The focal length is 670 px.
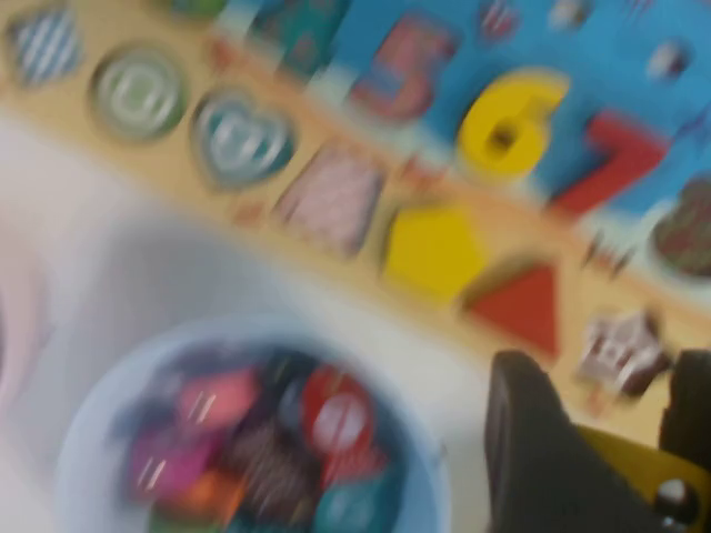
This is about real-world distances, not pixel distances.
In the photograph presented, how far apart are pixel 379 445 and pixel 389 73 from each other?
132mm

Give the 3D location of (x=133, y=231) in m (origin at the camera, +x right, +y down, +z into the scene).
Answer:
(-0.080, -0.016, 0.255)

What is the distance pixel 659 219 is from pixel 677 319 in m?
0.037

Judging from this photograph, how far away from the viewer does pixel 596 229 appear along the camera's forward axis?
243 mm

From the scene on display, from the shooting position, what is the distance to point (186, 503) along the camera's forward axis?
22.6cm

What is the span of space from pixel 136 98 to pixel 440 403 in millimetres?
161

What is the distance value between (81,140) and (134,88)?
2.8cm

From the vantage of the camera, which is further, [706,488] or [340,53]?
[340,53]

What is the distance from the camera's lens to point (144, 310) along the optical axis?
0.845 ft

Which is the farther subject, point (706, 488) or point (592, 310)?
point (592, 310)

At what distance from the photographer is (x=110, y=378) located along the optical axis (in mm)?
207

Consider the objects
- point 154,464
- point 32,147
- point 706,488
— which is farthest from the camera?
point 32,147

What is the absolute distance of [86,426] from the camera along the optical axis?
0.210m

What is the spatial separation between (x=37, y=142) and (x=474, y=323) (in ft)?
0.583

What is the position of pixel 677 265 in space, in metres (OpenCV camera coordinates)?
(0.118, -0.003, 0.242)

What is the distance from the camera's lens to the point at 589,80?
0.238m

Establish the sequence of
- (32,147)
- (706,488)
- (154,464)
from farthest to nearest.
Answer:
1. (32,147)
2. (154,464)
3. (706,488)

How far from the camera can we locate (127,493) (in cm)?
23.3

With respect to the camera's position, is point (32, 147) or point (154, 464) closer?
point (154, 464)

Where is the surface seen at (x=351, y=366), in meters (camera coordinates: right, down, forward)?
(0.002, 0.031, 0.223)

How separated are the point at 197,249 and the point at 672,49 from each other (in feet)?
0.607

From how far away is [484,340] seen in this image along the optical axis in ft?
0.814

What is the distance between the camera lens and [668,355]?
0.799 feet
